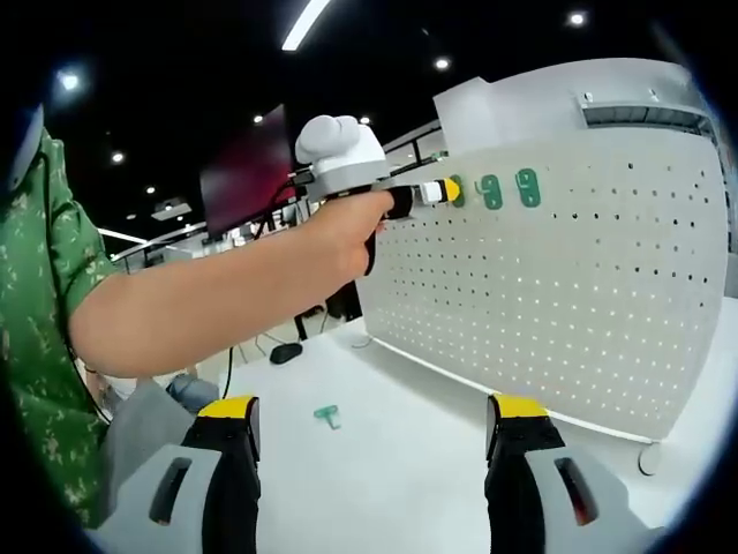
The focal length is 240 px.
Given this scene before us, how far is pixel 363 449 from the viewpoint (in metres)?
0.300

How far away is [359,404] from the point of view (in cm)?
40.4

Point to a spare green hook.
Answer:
(329, 416)

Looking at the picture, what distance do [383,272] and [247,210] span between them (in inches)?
23.56

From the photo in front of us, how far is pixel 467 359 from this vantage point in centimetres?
38.1

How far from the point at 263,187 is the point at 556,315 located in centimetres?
84.3

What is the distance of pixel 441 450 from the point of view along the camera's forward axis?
269 millimetres

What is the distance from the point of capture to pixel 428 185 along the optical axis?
22.4 cm

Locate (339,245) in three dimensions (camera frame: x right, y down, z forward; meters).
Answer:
(-0.026, -0.031, 0.184)

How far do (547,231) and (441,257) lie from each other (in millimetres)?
176

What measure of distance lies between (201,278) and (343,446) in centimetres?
31.1

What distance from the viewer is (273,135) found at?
634mm

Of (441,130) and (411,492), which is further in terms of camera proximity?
(441,130)

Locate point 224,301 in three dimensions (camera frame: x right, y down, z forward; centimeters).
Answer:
(-10.0, 1.1, 14.3)

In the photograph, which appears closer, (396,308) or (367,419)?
(367,419)

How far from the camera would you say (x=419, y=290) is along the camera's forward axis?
436 mm

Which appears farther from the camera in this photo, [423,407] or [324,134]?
[423,407]

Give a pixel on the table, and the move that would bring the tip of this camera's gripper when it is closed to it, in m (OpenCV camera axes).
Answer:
(415,462), offset (0.045, 0.180, 0.132)

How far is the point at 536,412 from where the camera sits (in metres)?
0.075
